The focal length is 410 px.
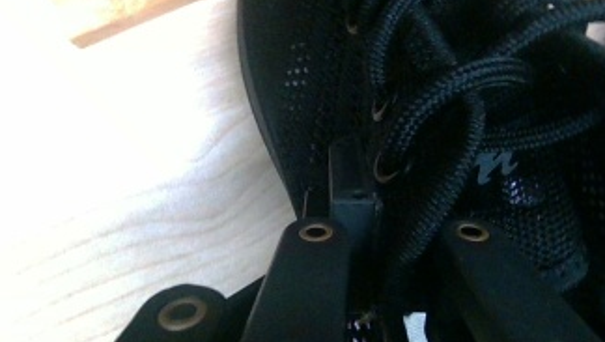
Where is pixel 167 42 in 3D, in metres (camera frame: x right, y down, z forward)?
(-0.059, -0.057, 0.181)

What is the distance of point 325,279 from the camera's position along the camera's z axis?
0.063 metres

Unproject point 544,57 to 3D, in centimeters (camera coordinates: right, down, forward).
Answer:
(5.7, -2.7, 8.9)

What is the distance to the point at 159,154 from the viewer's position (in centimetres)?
17.5

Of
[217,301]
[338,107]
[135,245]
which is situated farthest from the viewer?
[135,245]

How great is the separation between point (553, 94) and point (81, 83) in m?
0.179

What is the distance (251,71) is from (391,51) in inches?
2.51

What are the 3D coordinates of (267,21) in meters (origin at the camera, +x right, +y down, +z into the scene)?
(-0.013, -0.057, 0.153)

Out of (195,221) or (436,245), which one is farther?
(195,221)

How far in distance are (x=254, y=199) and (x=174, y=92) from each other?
58mm

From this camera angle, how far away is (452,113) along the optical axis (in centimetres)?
8.7

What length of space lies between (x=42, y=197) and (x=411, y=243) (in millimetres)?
160

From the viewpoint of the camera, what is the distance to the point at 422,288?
0.265ft

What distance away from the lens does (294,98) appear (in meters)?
0.138

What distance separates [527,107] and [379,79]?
0.118ft

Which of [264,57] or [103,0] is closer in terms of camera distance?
[264,57]

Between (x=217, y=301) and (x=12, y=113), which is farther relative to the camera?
(x=12, y=113)

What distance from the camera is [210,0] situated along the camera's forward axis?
182 mm

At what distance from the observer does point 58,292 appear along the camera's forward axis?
0.559 ft

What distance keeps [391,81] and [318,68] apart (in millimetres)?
43

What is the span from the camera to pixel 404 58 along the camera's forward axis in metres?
0.097

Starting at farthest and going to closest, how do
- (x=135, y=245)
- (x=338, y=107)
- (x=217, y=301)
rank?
(x=135, y=245) > (x=338, y=107) > (x=217, y=301)

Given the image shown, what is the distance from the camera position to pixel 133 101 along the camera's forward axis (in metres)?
0.178
